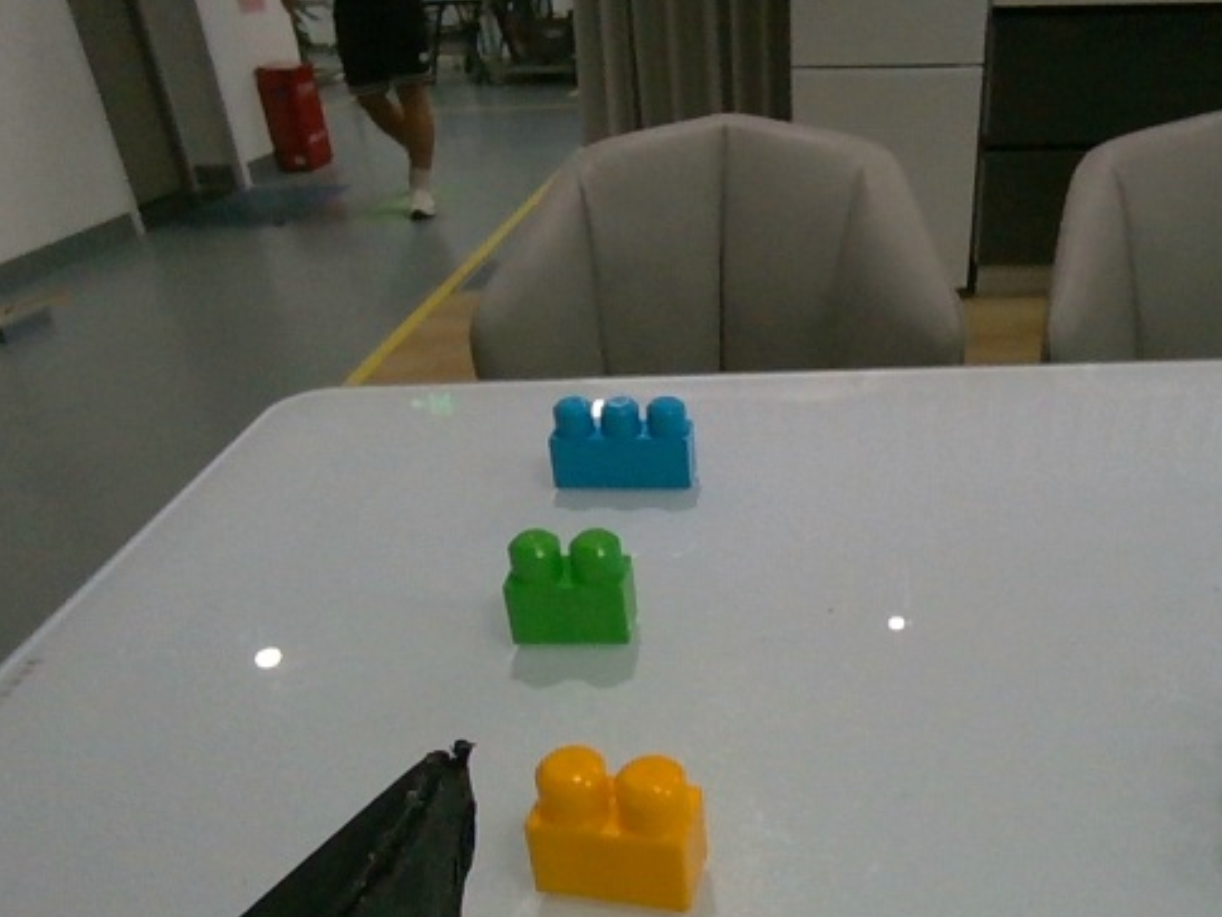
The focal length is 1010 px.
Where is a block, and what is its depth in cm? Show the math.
Position in the image: (619, 837)
Endpoints: (529, 813), (704, 838)
Span in the image = √((704 - 529)² + (838 - 813)²) = 177 px
Real span ≈ 6.9 cm
Distance = focal length · real span / span in the image = 1010 · 6.9 / 177 = 39.4 cm
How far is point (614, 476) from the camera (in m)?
0.72
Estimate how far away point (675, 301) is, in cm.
103.3
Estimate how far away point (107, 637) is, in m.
0.58
